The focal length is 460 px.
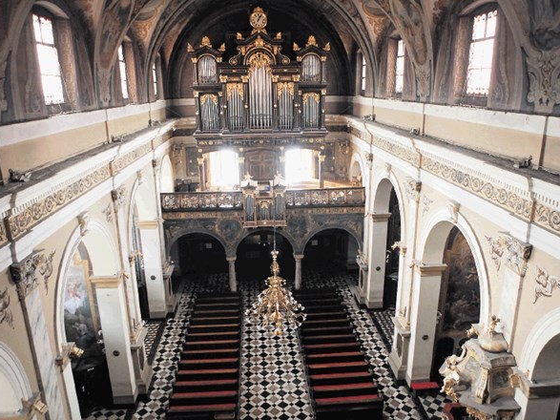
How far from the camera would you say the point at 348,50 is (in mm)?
19518

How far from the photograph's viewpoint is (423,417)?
1211 centimetres

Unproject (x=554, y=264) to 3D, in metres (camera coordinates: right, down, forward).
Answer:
(3.95, 0.79, 6.67)

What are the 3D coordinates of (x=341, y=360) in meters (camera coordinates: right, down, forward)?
(1.77, 4.35, 13.44)

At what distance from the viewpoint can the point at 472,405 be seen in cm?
651

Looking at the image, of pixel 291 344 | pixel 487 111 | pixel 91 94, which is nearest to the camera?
pixel 487 111

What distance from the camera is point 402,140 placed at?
40.7 feet

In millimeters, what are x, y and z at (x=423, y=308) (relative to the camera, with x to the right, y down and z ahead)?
(3845, 2653, 12473)

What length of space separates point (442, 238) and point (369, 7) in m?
7.52

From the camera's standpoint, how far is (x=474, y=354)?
6.69m

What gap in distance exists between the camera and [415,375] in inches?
513

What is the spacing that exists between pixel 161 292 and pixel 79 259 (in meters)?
5.22

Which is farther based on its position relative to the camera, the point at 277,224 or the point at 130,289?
the point at 277,224

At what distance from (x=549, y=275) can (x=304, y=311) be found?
1059 centimetres

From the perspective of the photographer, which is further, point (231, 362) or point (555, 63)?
point (231, 362)

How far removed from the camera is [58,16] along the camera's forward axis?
9.32 metres

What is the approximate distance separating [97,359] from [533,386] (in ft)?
35.1

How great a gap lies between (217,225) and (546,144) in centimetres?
1328

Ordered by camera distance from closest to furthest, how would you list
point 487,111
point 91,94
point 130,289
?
point 487,111, point 91,94, point 130,289

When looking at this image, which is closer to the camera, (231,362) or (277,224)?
(231,362)

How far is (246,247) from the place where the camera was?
72.3ft

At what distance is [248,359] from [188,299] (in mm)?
5251

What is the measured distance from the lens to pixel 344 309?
54.1ft
